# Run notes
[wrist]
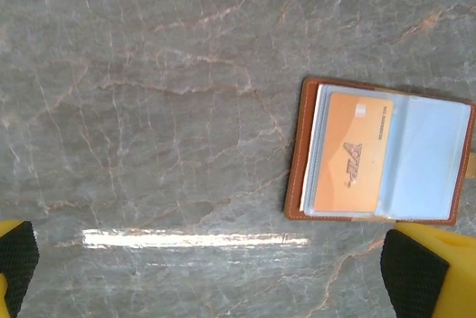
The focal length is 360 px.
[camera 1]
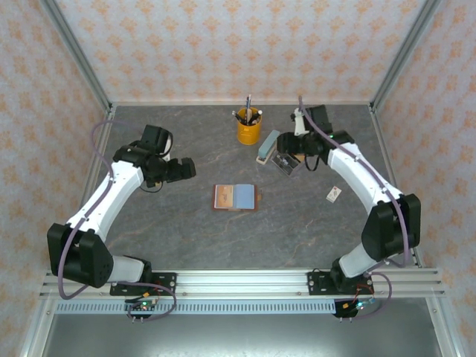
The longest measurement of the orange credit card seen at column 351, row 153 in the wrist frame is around 85 millimeters.
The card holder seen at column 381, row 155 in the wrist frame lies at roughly 266 millimeters from the camera.
